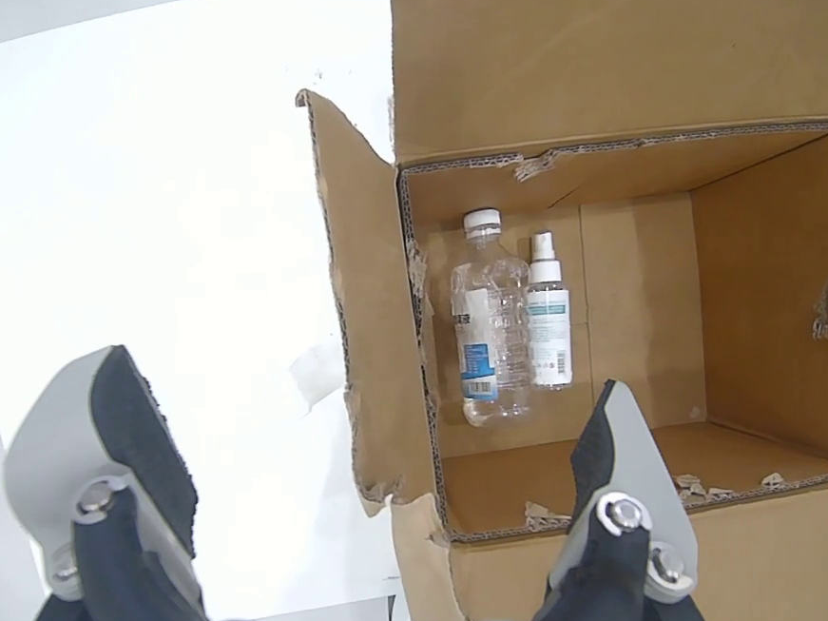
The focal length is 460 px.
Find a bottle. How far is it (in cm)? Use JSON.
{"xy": [491, 283], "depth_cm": 38.1}
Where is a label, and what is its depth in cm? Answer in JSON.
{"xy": [550, 304], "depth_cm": 37.1}
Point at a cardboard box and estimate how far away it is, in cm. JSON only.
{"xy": [668, 106], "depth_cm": 24.8}
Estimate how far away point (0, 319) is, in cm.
42.1
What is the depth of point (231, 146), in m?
0.413
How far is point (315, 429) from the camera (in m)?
0.437
